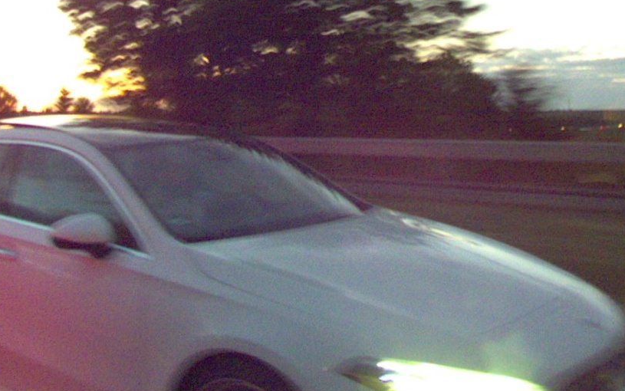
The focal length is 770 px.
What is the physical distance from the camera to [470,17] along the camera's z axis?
2170 centimetres

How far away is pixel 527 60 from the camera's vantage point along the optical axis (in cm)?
2089

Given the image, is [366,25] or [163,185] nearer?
[163,185]

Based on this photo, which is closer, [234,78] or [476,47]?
[476,47]

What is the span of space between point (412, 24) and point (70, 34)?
13.5m

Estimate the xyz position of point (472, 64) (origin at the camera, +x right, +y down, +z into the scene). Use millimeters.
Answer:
(4733, -3810, 23431)

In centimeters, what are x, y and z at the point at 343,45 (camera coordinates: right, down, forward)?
(88, -420, 2210)

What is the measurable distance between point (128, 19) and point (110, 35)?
83cm

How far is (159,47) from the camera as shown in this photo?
25.3 meters

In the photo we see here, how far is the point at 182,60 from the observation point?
83.8ft

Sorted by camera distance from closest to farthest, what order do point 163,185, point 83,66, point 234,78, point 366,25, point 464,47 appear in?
1. point 163,185
2. point 366,25
3. point 464,47
4. point 234,78
5. point 83,66

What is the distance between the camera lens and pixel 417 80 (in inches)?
896

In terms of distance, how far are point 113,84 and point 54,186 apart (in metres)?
25.6

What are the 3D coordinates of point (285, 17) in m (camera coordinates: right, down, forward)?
(-0.75, -4.97, 21.71)

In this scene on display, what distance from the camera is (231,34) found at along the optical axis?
1002 inches

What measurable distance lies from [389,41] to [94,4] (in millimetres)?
11614

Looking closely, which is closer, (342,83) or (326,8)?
(326,8)

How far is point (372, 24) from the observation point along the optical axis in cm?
1957

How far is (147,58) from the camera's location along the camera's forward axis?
25766 millimetres

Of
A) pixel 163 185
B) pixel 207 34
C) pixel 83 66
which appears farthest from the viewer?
pixel 83 66

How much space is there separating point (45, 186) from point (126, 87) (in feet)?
82.0

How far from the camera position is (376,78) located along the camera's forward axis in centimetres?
2235

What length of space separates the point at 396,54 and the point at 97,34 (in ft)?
40.4
